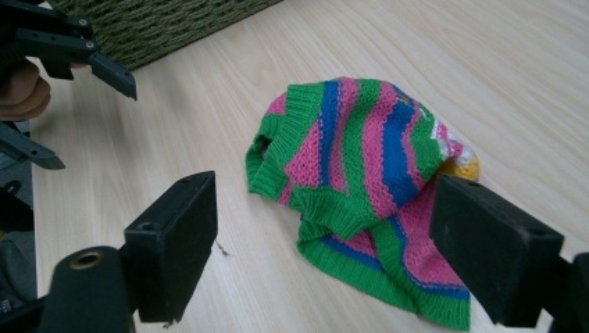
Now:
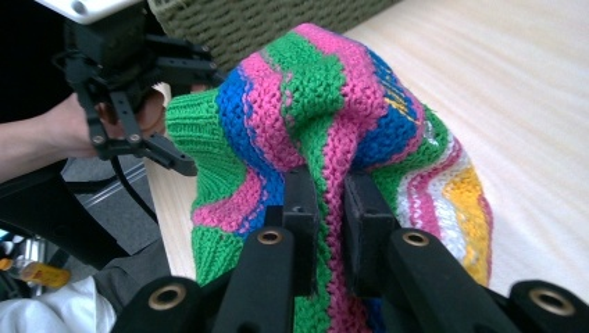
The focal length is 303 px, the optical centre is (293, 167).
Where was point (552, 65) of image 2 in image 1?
[449, 76]
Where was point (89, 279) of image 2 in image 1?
out of view
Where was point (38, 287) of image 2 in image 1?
out of view
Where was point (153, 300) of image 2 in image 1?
on the gripper
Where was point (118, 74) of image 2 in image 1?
out of view
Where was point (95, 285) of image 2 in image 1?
out of view
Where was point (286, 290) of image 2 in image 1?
on the gripper
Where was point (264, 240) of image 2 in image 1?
on the gripper
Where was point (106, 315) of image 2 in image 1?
out of view
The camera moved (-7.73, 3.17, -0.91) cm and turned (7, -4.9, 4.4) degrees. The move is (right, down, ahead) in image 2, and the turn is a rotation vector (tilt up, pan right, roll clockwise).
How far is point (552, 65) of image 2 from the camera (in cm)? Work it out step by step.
In image 1: (449, 76)
Lens distortion: small
With the camera's turn undone = (449, 76) rotated by (-7, 4.9, -4.4) degrees = (471, 99)
Disparity in x = 471 - 552 = -81 px
Pixels from centre = 471 - 293 = 178 px
Depth = (focal length × move right - pixels from centre × move ahead) / disparity = (303 × (-7.73) - 178 × (-0.91)) / (-81) = (-2342.19 - (-161.98)) / (-81) = -2180.21 / (-81) = 26.9 cm
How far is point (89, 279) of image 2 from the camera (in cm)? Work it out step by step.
In image 1: out of view, so can't triangulate
Depth by eye ≈ 39.1 cm
